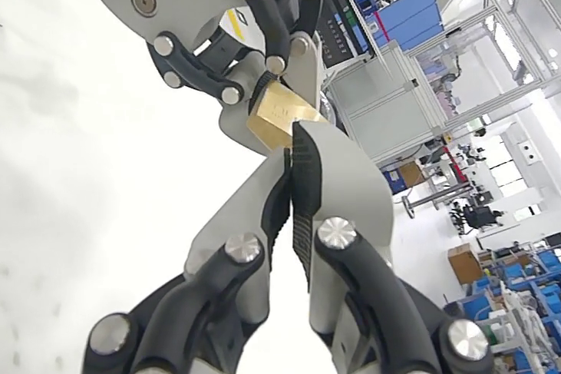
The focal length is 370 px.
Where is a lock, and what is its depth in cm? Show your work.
Location: (278, 118)
Edge pixels: (263, 144), (301, 97)
Size in the image = sqrt((301 - 263)**2 + (144 - 97)**2) = 60 px
Physical size ~ 2.6 cm
Depth = focal length * physical size / size in the image = 370 * 2.6 / 60 = 16.0 cm
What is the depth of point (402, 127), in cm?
320.4
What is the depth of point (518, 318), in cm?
231.7
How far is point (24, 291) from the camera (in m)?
0.213
